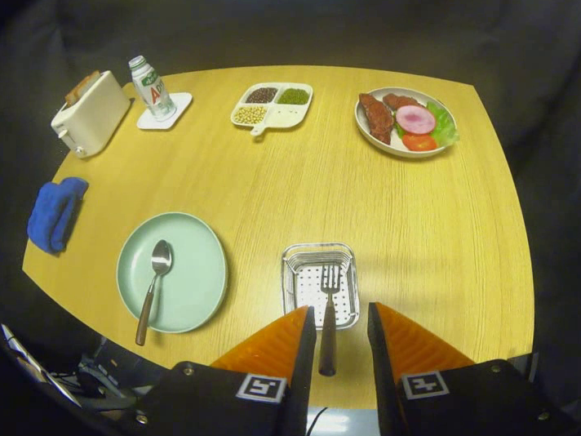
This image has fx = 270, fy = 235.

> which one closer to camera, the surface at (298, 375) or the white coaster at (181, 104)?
The surface at (298, 375)
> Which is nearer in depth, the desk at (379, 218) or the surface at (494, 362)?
The surface at (494, 362)
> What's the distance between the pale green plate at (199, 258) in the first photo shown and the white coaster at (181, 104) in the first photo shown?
Approximately 44.3 centimeters
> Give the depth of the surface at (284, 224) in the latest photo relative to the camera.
Approximately 38.1 centimeters
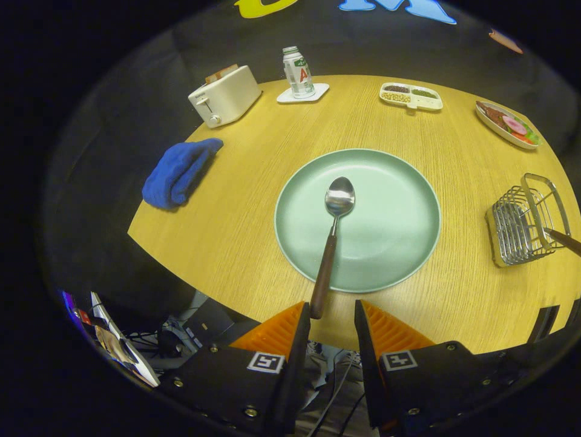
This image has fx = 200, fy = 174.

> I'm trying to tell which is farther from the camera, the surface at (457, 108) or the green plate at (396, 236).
The surface at (457, 108)
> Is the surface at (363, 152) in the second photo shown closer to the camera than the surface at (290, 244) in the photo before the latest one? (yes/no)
Yes
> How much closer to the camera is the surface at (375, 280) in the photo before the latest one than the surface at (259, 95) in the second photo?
21.2 centimeters
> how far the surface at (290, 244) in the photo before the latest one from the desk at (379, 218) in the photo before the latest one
Approximately 13.0 centimeters
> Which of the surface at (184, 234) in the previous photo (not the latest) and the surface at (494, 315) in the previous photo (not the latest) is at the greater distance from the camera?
The surface at (184, 234) in the previous photo (not the latest)
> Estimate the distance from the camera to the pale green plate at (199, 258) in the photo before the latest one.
Approximately 36.9 centimeters
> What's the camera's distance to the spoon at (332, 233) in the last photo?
Approximately 22.1 centimeters
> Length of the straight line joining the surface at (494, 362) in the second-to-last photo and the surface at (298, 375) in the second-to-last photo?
Approximately 7.2 centimeters
